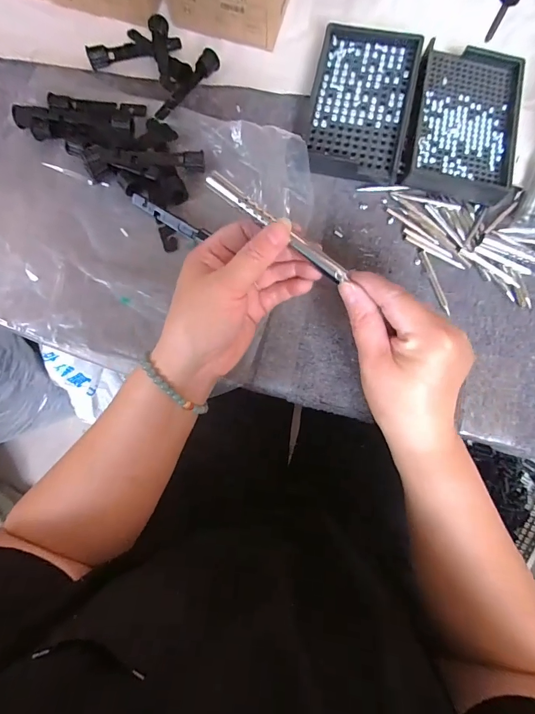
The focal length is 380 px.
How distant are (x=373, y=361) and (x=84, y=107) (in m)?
0.339

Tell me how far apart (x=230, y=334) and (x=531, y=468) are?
926 mm

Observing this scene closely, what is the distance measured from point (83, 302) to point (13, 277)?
2.34 inches

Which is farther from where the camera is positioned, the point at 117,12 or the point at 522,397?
the point at 117,12

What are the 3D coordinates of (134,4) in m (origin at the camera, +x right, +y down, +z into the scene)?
(-0.121, -0.322, 0.349)

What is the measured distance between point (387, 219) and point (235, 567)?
41.6cm

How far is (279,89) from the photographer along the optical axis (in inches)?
14.42

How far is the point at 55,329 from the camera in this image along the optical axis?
318 mm

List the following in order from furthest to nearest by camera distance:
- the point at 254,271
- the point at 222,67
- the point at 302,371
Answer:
the point at 222,67, the point at 302,371, the point at 254,271

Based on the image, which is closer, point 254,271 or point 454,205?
point 254,271

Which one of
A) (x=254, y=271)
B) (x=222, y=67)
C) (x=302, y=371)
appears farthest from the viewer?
(x=222, y=67)

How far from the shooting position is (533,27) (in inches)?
14.71

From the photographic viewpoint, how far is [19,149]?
1.118 ft

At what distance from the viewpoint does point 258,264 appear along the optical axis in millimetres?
235

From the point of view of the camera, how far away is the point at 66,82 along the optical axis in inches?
13.95

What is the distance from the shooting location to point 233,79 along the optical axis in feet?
1.185

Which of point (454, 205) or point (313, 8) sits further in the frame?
point (313, 8)

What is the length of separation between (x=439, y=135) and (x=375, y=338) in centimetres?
22.5

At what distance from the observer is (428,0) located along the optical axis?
0.375m

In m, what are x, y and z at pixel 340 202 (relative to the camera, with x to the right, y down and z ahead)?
(0.067, -0.141, 0.344)

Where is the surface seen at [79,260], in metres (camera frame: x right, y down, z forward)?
(-0.162, -0.083, 0.328)

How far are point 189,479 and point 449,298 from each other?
37.2 centimetres

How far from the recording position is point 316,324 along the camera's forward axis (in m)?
0.328
